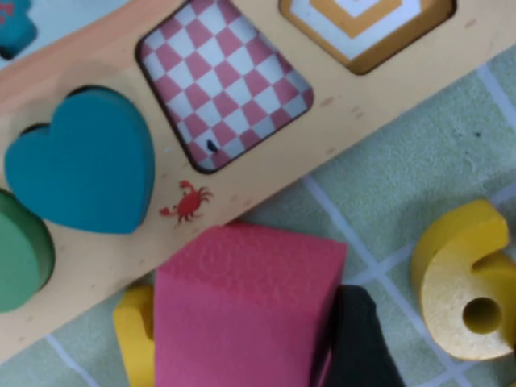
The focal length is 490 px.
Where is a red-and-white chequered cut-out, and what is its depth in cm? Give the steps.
Position in the image: (226, 89)
Endpoints: (166, 111), (267, 43)
Size in the image = √((267 - 166)² + (111 - 43)²) = 122 px
Real size ≈ 2.9 cm
Distance from the camera = focal length × real size / size in the image = 490 × 2.9 / 122 = 11.6 cm
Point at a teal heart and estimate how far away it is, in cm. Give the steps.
Position in the image: (81, 169)
Endpoints: (38, 215), (146, 126)
Size in the image = √((146 - 38)² + (215 - 126)²) = 140 px
Real size ≈ 3.6 cm
Distance from the camera = focal length × real size / size in the image = 490 × 3.6 / 140 = 12.6 cm
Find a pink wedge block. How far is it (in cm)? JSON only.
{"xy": [243, 306], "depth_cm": 9.4}
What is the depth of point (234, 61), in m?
0.115
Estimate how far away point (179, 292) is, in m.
0.099
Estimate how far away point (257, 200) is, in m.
0.122
